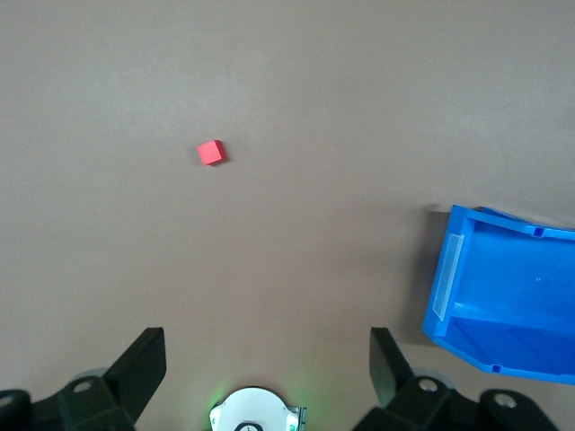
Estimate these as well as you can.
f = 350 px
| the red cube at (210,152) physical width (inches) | 1.8 |
